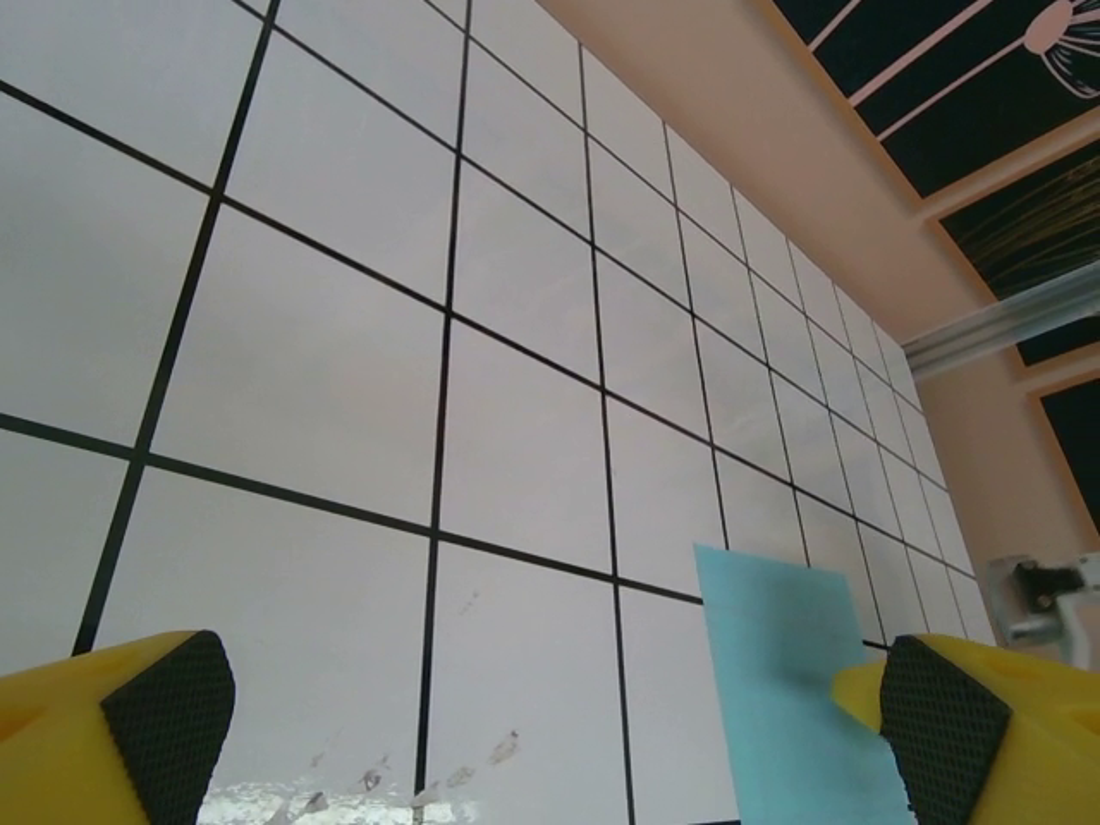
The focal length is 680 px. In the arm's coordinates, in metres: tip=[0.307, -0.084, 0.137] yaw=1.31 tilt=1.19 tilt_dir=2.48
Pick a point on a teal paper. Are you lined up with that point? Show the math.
Teal paper: at (808, 763)
Where the gripper would land, going straight down: (200, 743)
Gap right in the image ≈ 0.318 m
Gap up in the image ≈ 0.015 m, ignoring height (the point only appears below the landing spot because of the viewpoint)
Image right, in the arm's axes = (cos(yaw), sin(yaw)) = (cos(1.31), sin(1.31)) = (0.258, 0.966)
Image up, in the arm's axes = (-sin(yaw), cos(yaw)) = (-0.966, 0.258)
Move = gap right × image right + gap up × image up = 0.318 × (0.258, 0.966) + 0.015 × (-0.966, 0.258) = (0.068, 0.311) m
New position = tip + move = (0.307, -0.084) + (0.068, 0.311) = (0.375, 0.227) m
Length of the move = √(0.068² + 0.311²) = 0.318 m
Lined up (within 0.02 m)? 0.318 ≥ 0.02, so no
